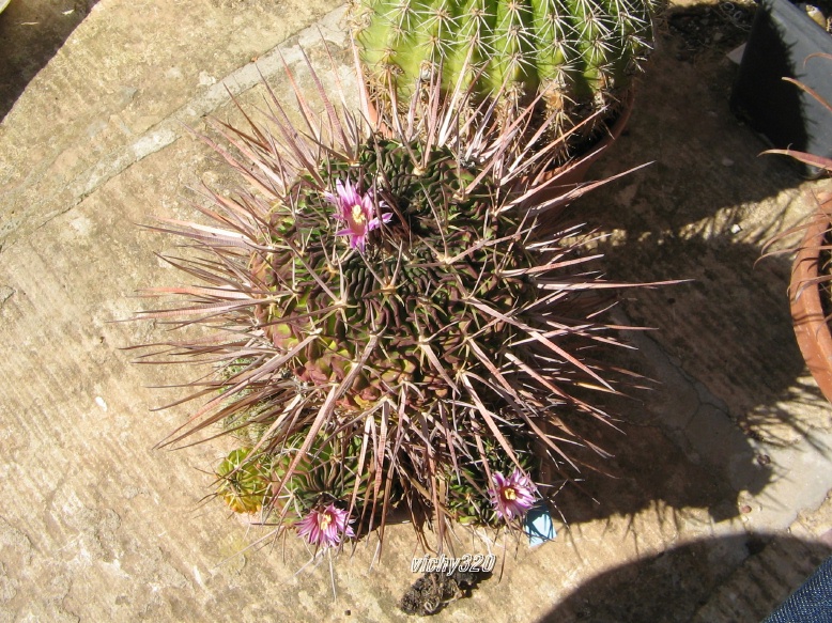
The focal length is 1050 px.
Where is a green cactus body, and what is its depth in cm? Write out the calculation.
Position in the image: (404, 293)
Edge pixels: (293, 370), (494, 190)
Span in the image = √((494 - 293)² + (370 - 190)²) = 270 px
Physical span ≈ 10.5 cm
Distance from the camera = focal length · physical span / span in the image = 1050 · 10.5 / 270 = 40.8 cm
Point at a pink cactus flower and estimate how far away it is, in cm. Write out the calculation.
Position in the image: (356, 213)
Edge pixels: (337, 181), (366, 243)
Span in the image = √((366 - 337)² + (243 - 181)²) = 68 px
Physical span ≈ 2.6 cm
Distance from the camera = focal length · physical span / span in the image = 1050 · 2.6 / 68 = 40.1 cm
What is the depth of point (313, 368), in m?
0.412
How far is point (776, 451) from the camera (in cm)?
56.9
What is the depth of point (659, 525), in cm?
55.4
